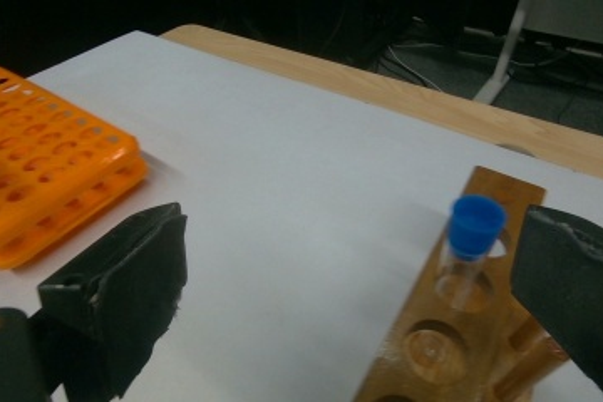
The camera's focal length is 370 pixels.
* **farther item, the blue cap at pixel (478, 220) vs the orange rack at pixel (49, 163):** orange rack
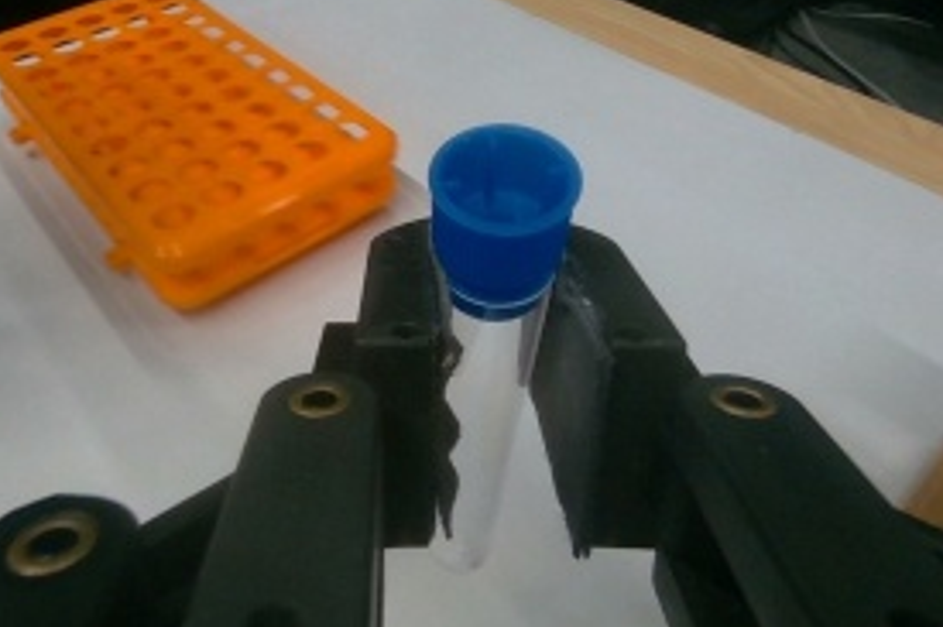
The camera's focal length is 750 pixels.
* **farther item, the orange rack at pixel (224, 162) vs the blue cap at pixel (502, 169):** orange rack
